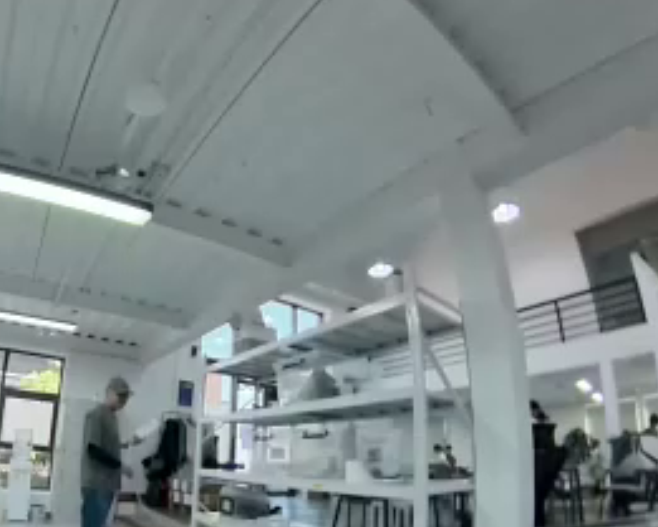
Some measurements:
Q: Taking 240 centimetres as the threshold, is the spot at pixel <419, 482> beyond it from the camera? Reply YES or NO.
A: NO
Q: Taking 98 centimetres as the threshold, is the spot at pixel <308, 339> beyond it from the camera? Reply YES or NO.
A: YES
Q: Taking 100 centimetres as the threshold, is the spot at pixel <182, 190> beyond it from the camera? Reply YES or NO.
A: YES
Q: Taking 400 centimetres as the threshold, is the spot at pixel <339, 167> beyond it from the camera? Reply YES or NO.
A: NO
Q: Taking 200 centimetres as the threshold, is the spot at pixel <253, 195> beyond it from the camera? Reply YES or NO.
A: YES
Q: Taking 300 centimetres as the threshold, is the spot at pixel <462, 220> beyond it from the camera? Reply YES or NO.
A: NO
